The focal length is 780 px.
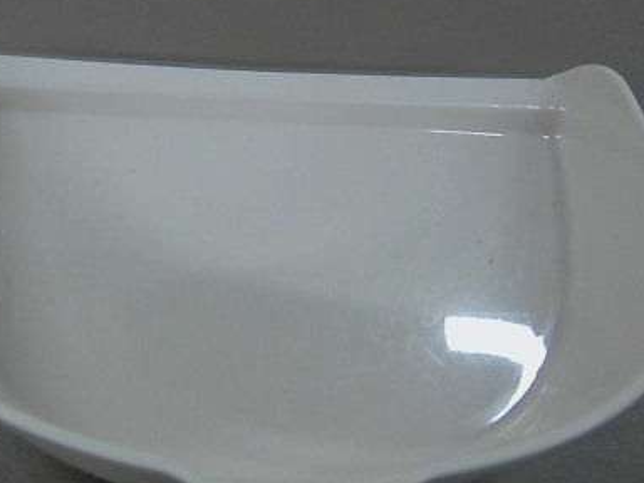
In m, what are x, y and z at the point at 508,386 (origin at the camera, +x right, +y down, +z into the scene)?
(0.057, 0.044, 0.250)

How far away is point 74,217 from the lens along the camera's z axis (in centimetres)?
25.7

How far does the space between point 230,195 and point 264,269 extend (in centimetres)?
3.0

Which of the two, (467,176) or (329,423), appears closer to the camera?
(329,423)

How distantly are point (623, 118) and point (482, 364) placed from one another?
0.101m

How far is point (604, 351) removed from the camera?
237mm

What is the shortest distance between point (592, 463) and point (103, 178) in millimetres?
185

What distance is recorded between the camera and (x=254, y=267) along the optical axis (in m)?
0.257

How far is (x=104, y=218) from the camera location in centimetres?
25.8

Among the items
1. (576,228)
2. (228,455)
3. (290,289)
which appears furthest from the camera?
(576,228)

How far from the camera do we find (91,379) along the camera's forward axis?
23.3cm

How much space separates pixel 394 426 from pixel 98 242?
111mm

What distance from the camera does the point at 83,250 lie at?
0.826ft

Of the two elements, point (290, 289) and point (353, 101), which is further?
point (353, 101)

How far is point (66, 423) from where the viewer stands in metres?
0.221

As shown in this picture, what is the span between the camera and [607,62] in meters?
0.351

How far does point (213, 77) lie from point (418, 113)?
3.01 inches

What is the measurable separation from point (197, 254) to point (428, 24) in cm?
16.3

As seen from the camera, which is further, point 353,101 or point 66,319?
point 353,101

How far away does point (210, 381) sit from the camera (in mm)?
238

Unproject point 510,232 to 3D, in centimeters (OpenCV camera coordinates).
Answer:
(6.4, -0.3, 27.6)

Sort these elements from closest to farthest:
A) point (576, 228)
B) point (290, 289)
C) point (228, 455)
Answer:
point (228, 455) → point (290, 289) → point (576, 228)

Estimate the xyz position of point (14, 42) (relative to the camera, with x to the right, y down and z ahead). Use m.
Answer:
(-0.127, -0.082, 0.309)
